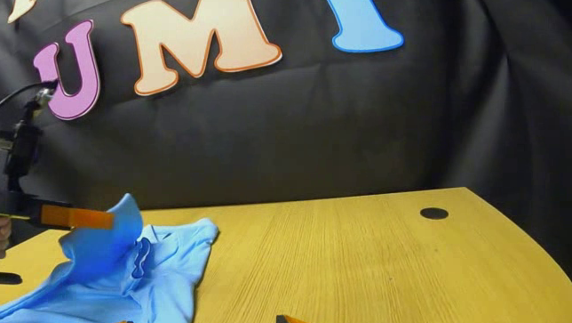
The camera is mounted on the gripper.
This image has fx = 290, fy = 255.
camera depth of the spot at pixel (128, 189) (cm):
69.8
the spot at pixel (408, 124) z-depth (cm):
60.8
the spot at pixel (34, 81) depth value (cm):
61.8
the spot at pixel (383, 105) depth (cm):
60.5
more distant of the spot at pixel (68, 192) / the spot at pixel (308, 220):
spot at pixel (68, 192)
